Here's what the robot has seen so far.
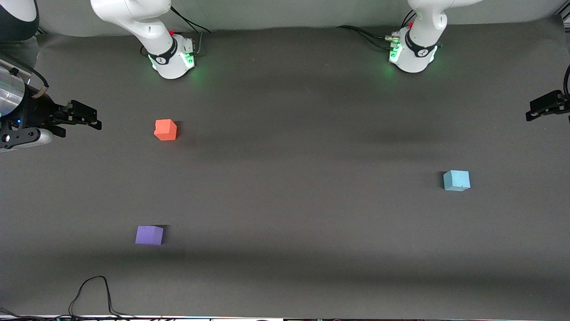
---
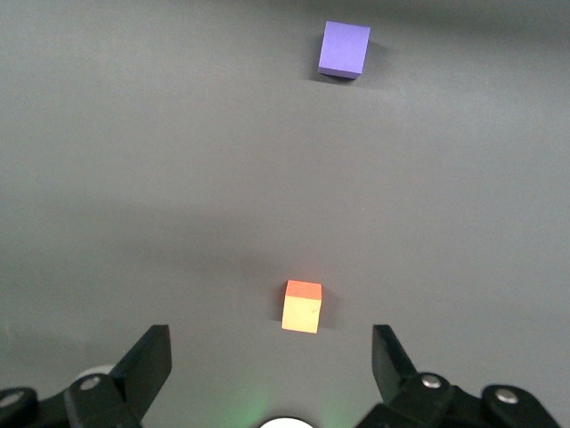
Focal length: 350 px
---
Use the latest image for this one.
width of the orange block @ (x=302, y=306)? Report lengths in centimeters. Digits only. 6.1
